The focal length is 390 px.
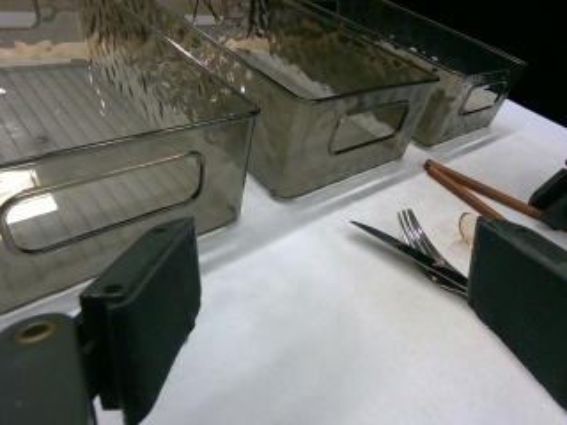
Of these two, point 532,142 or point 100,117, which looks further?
point 532,142

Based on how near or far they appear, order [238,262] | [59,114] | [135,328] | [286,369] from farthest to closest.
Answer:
[59,114]
[238,262]
[286,369]
[135,328]

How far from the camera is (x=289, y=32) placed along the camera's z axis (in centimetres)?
42.1

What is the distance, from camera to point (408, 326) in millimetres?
206

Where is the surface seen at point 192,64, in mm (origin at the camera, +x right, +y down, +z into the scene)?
(-55, -89, 235)

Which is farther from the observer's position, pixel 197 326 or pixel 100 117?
pixel 100 117

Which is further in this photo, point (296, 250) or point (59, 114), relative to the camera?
point (59, 114)

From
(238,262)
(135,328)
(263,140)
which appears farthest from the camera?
(263,140)

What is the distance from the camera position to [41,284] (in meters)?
0.17

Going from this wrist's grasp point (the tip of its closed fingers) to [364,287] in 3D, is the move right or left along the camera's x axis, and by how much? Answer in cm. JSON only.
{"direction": "right", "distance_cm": 3.1}

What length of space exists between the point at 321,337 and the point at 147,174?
0.374 ft

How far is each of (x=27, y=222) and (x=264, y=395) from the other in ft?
0.39

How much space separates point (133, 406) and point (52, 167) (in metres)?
0.11

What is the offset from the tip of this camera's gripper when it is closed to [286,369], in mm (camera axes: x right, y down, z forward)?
(-14, 64, 63)

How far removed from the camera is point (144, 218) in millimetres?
185

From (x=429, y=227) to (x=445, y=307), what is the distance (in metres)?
0.07

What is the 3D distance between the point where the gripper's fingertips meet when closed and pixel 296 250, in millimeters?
124

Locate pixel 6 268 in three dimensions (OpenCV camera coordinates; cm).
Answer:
(-11.0, 2.2, 15.8)

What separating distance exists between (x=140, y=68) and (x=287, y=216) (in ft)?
0.52

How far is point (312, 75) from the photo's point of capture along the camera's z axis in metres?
0.41

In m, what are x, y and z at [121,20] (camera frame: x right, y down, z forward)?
(-0.122, -0.145, 0.295)

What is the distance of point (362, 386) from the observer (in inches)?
6.90

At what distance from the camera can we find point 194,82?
0.24 metres

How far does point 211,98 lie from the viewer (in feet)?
0.75

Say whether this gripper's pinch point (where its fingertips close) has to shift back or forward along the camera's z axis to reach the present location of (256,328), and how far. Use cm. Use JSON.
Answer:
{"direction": "forward", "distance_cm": 7.7}

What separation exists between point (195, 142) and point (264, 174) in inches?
3.66

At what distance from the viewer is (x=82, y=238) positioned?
0.553ft
